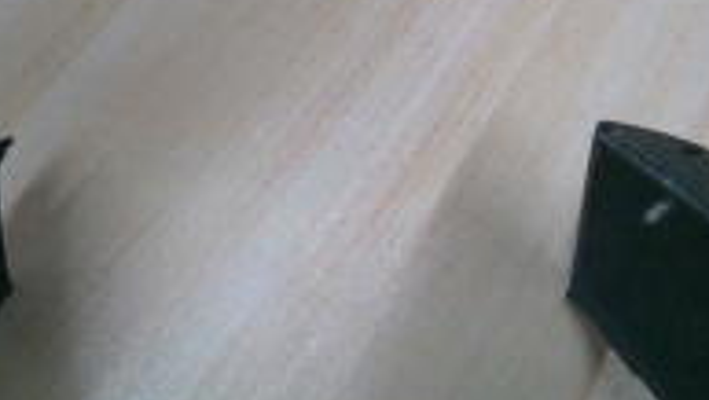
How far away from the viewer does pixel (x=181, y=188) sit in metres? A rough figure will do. 0.11
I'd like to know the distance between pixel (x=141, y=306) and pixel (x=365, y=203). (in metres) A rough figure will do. 0.03
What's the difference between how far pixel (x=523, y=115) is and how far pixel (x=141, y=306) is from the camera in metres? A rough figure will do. 0.02
